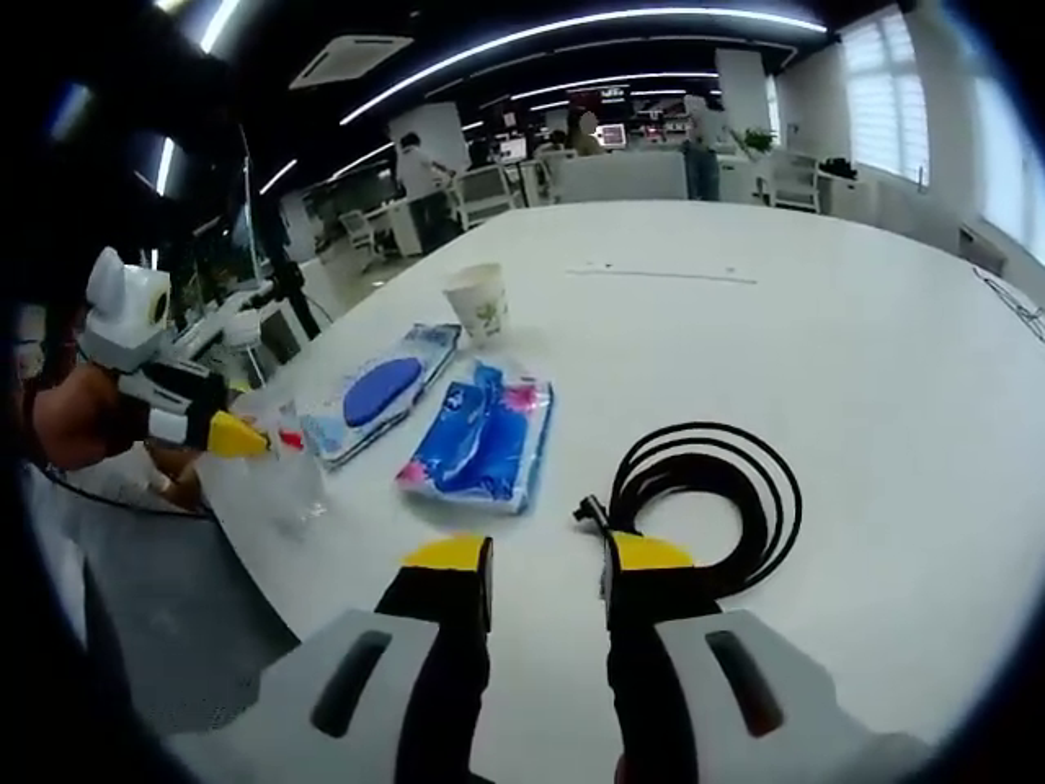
So which one is bigger in real life, the paper cup at column 477, row 298 or the wipes pack at column 480, row 453?
wipes pack
To bring the wipes pack at column 480, row 453 over to the paper cup at column 477, row 298, does the robot need to move it down or up in the image?
up
Is the wipes pack at column 480, row 453 a place that the paper cup at column 477, row 298 reaches by moving closer to the camera or farther from the camera?
closer
Imagine sliding the wipes pack at column 480, row 453 to where the blue-and-white packet at column 368, row 400 is: how far left/right, up/down and forward/back does it go, by the camera's axes? (Unit: centimetres) Roughly is fine. Use signs: + is right and up and forward.
(-14, +3, +10)
